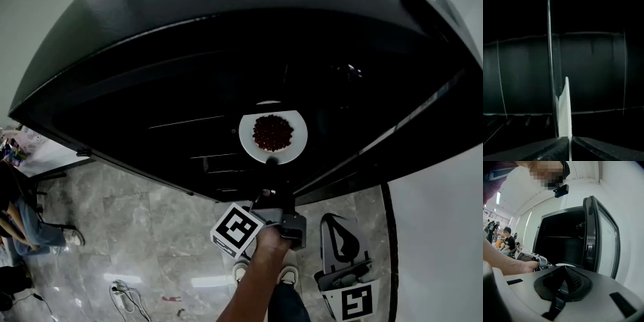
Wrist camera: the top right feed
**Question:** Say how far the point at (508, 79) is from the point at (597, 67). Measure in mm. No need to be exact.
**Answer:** About 318 mm

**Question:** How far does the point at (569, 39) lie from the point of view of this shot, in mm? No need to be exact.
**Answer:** About 352 mm

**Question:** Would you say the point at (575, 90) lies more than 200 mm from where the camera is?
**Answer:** Yes

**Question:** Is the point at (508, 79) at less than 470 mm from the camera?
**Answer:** Yes

